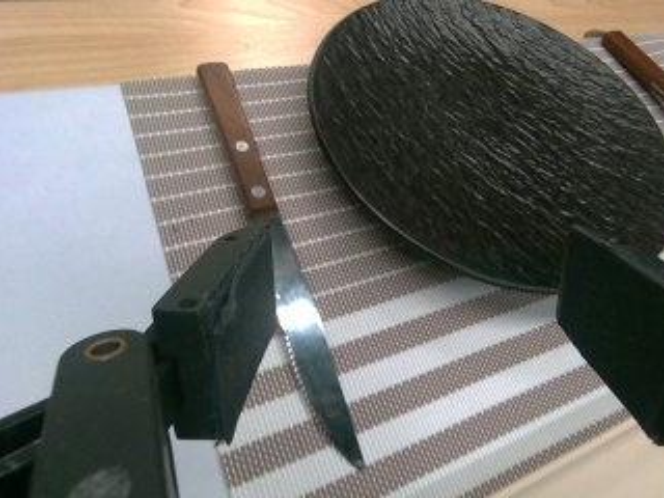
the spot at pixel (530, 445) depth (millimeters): 172
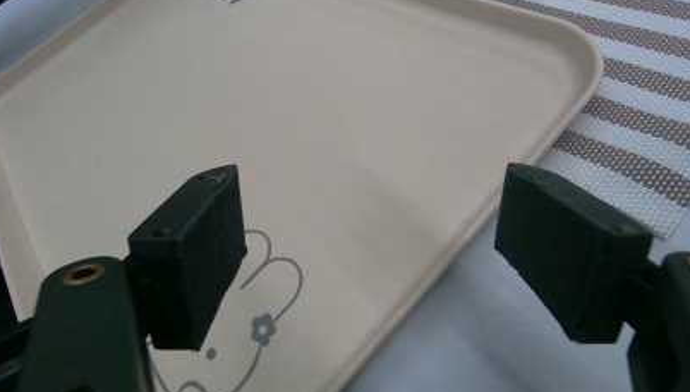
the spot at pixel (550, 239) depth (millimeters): 84
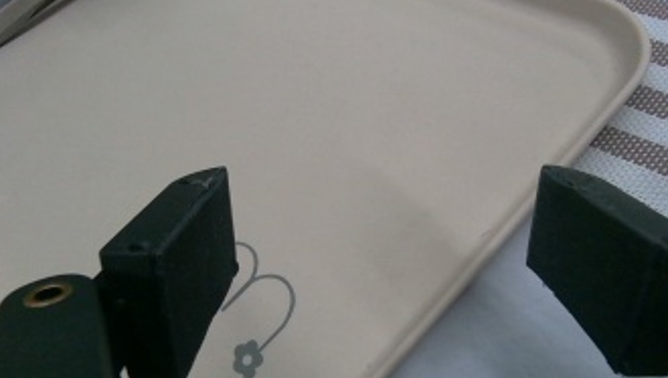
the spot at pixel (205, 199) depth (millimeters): 89
